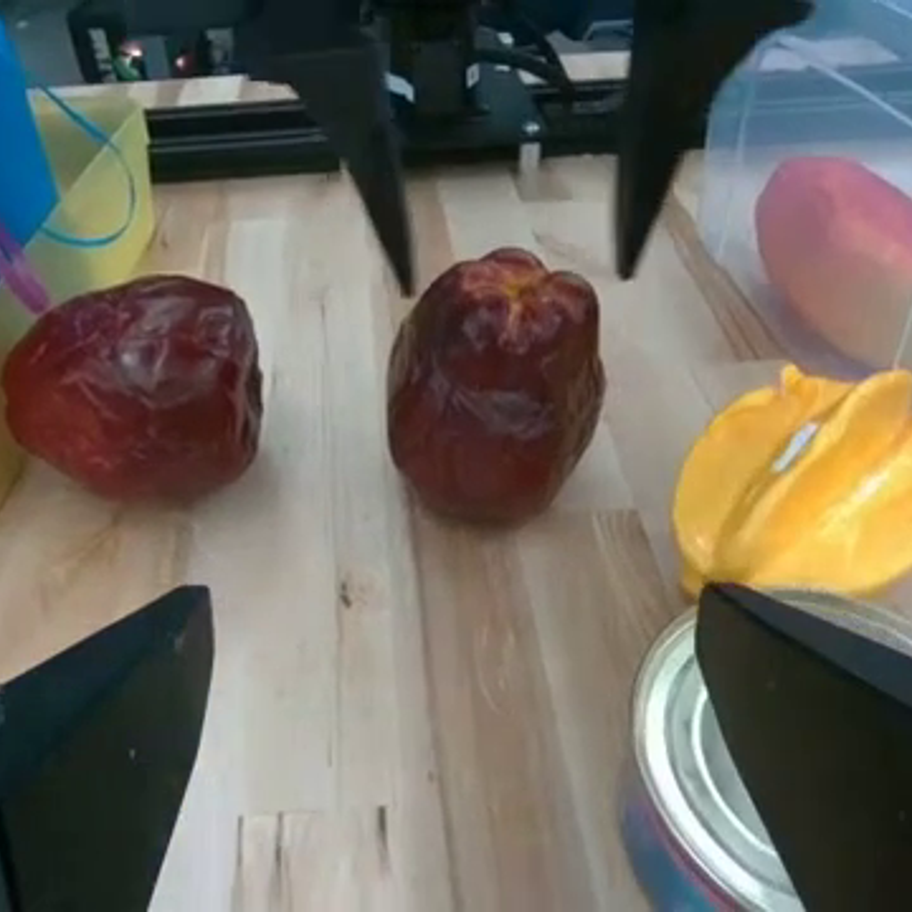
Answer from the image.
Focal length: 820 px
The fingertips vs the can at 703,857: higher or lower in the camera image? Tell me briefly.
The fingertips are higher in the camera image.
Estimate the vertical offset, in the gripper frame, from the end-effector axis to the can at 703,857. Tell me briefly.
A correction of 0.073 meters down.
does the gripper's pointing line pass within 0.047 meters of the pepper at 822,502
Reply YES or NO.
NO
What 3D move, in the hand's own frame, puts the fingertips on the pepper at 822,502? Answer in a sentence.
The gripper should go 0.106 meters right, 0.031 meters down and 0.111 meters forward.
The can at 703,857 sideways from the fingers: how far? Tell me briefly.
From here, 0.050 meters right.
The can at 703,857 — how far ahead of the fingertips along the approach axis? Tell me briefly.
Roughly 0.028 meters.
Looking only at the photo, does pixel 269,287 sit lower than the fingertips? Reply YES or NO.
NO.
